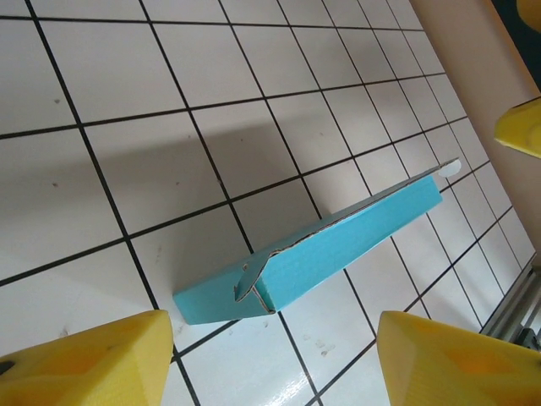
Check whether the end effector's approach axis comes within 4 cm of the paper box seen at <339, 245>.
No.
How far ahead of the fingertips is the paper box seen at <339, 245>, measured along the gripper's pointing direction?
10.3 cm.
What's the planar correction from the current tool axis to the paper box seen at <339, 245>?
4.1 cm right / 4.1 cm down.
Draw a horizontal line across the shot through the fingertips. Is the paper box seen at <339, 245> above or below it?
Above.
